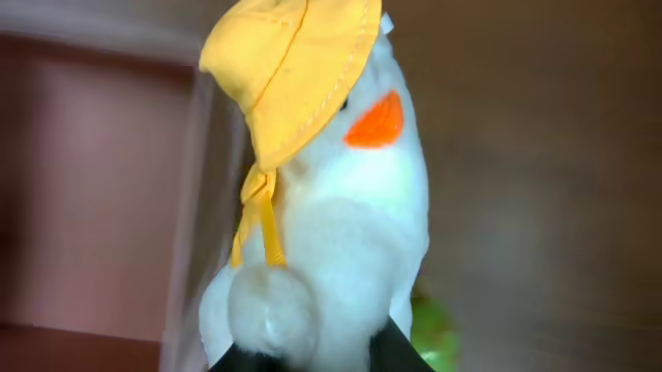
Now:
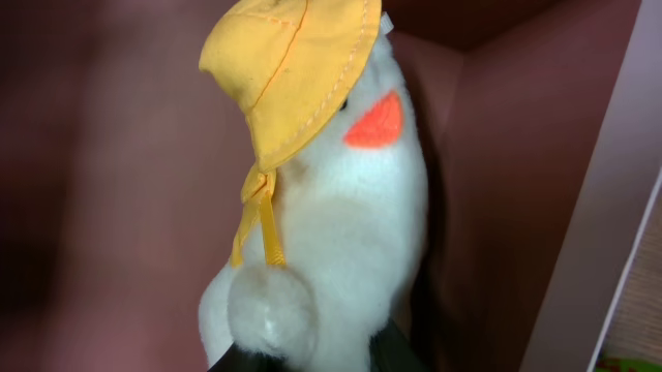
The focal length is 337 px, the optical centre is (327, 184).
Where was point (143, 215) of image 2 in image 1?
[54, 206]
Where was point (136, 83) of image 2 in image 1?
[42, 127]
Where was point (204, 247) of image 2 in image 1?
[93, 224]
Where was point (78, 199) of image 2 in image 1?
[14, 200]
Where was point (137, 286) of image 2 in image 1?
[55, 252]
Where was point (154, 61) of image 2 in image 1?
[52, 113]
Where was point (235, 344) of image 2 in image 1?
on the gripper
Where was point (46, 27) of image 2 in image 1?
out of view
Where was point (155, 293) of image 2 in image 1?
[66, 255]
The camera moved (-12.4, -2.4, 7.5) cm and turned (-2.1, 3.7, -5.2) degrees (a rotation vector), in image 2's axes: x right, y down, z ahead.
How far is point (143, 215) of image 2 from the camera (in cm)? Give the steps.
Match in image 1: (54, 206)
Lens distortion: small
Corrected for the turn = (54, 206) rotated by (2.1, -3.7, 5.2) degrees = (16, 167)
Parallax in x = 16 - 143 = -127 px
Pixels from centre = 16 - 327 = -311 px
Depth = (focal length * move right - pixels from centre * move ahead) / parallax = (337 * (-12.4) - (-311) * 7.5) / (-127) = (-4178.8 - (-2332.5)) / (-127) = -1846.3 / (-127) = 14.5 cm
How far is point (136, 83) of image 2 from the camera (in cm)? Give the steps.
Match in image 1: (42, 127)
Lens distortion: small
Corrected for the turn = (42, 127) rotated by (2.1, -3.7, 5.2) degrees = (7, 82)
Parallax in x = 7 - 136 = -129 px
Pixels from centre = 7 - 327 = -320 px
Depth = (focal length * move right - pixels from centre * move ahead) / parallax = (337 * (-12.4) - (-320) * 7.5) / (-129) = (-4178.8 - (-2400)) / (-129) = -1778.8 / (-129) = 13.8 cm
